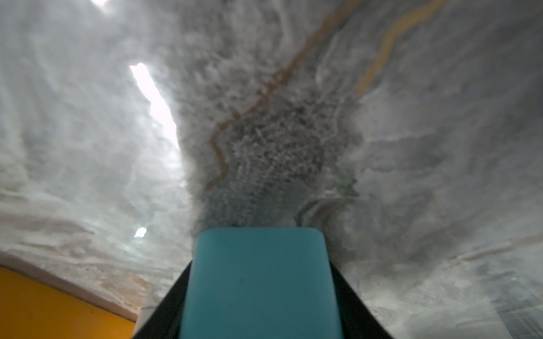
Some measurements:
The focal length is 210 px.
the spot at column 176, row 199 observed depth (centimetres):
6.1
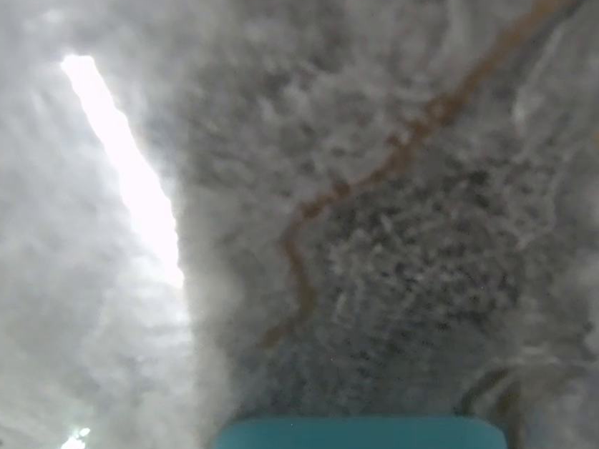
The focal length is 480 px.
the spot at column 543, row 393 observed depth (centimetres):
6.6
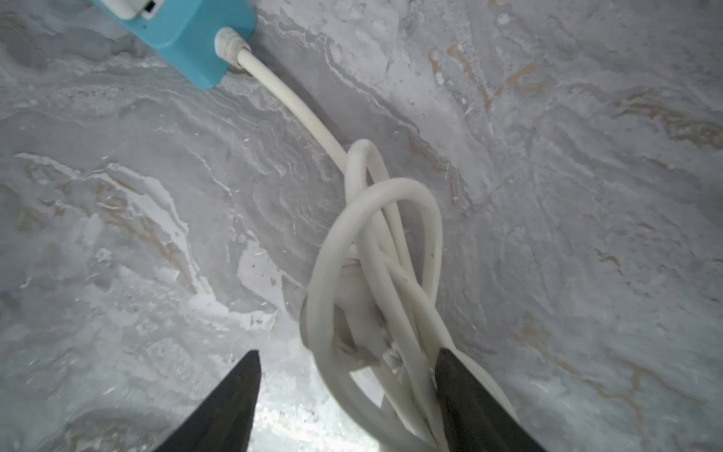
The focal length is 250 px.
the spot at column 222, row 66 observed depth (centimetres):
12.4
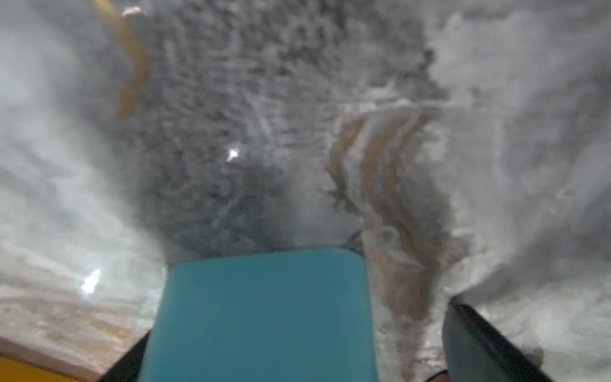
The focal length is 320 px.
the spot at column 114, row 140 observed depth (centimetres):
5.0
